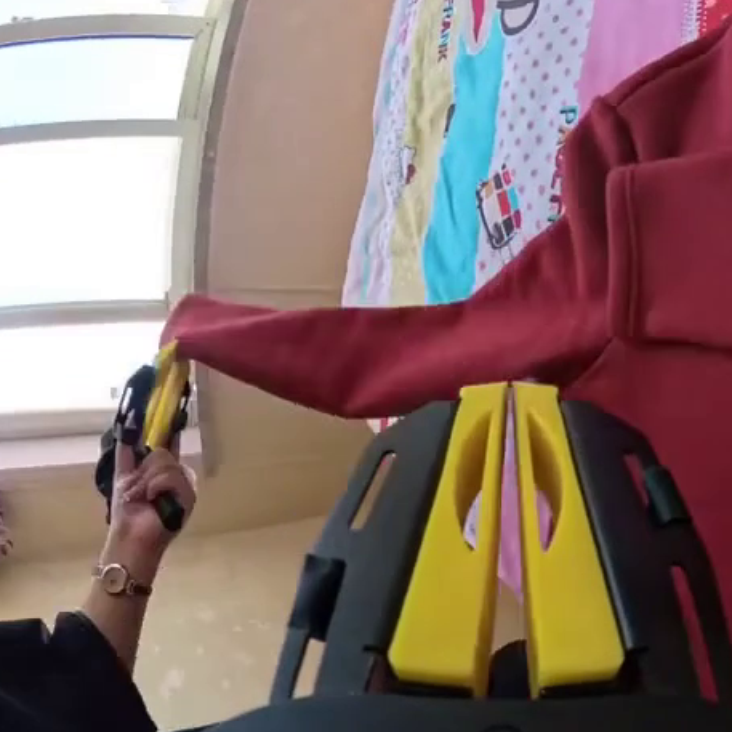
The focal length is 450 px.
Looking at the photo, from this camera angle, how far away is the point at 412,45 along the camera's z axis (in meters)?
0.618

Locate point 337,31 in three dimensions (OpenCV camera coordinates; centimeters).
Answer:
(-14.1, -92.6, 108.3)

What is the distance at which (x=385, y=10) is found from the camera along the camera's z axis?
3.539 feet

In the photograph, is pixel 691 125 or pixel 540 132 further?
pixel 540 132

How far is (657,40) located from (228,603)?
1507 mm

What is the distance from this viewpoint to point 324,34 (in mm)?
1081

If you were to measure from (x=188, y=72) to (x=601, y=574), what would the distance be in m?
1.640

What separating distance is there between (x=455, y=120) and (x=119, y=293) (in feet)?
4.257

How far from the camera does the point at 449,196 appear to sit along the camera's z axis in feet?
1.751

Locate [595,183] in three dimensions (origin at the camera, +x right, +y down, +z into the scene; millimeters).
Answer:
(148, -129, 263)

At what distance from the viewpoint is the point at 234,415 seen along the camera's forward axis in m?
1.422

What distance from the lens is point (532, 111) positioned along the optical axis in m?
0.385

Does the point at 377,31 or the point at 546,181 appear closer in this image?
the point at 546,181

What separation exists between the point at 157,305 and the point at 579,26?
4.745ft

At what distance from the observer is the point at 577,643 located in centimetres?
5.3

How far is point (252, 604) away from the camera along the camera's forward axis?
4.035 ft

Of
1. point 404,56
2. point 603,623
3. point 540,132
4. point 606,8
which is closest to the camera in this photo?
point 603,623

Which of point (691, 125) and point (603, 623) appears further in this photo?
point (691, 125)

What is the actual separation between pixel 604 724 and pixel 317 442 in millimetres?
1520

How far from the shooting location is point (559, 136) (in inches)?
13.83

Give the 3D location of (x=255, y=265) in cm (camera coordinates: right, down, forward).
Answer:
(-32.2, -28.4, 127.6)

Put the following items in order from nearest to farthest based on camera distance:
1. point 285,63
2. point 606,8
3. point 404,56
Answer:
point 606,8
point 404,56
point 285,63

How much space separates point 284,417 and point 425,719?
146.1 centimetres
